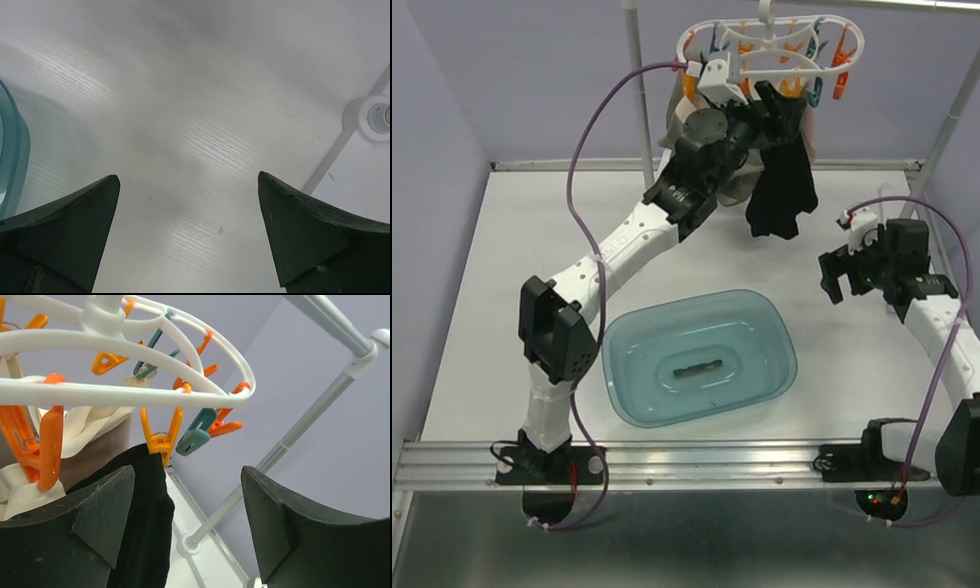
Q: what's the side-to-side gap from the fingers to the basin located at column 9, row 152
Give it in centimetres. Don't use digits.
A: fourteen centimetres to the left
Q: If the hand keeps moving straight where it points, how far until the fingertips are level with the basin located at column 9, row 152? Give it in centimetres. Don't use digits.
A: four centimetres
